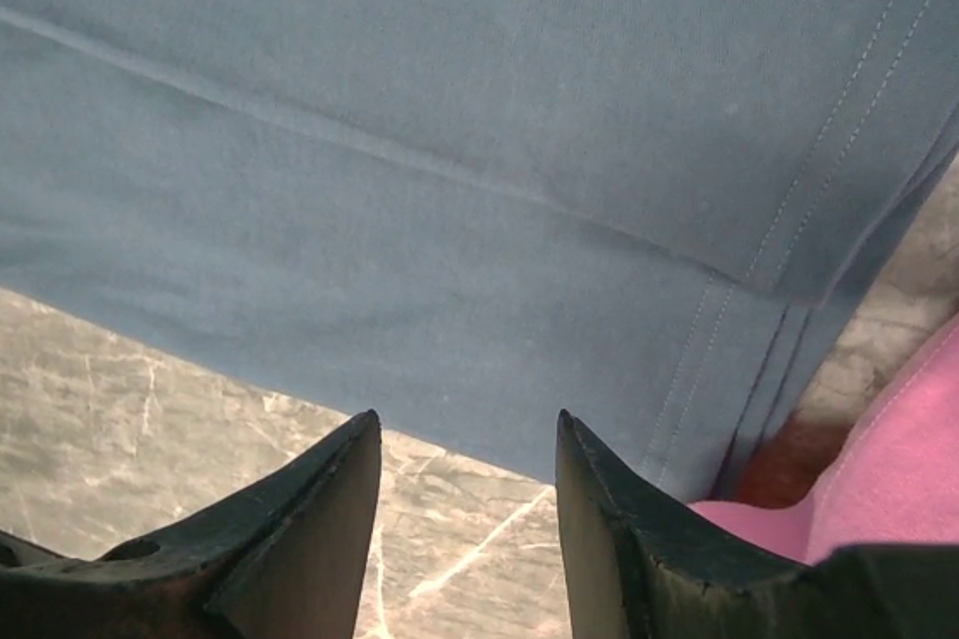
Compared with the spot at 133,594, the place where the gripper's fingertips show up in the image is higher.
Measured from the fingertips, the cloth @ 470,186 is 7.6 cm away.
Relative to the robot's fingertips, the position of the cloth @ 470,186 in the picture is higher.
